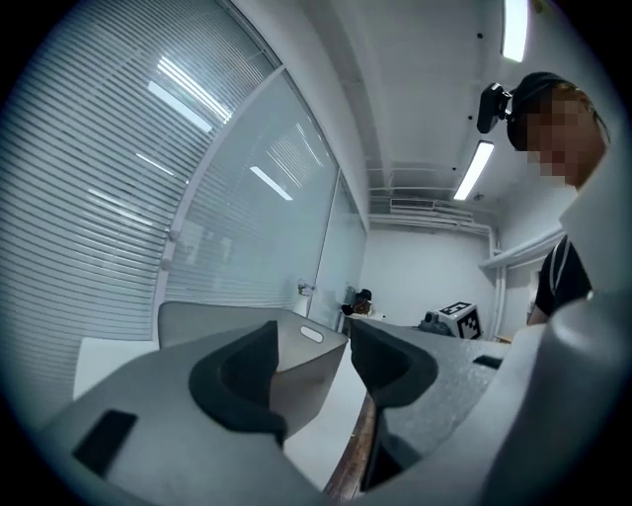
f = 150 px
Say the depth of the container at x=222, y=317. roughly 308 millimeters
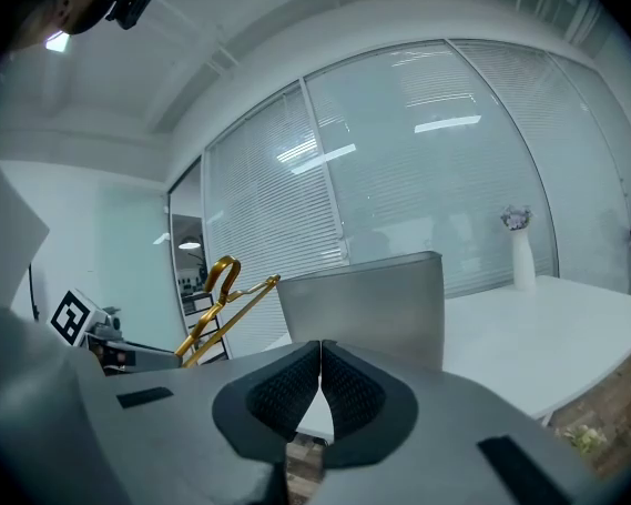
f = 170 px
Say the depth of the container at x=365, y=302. roughly 249 millimeters
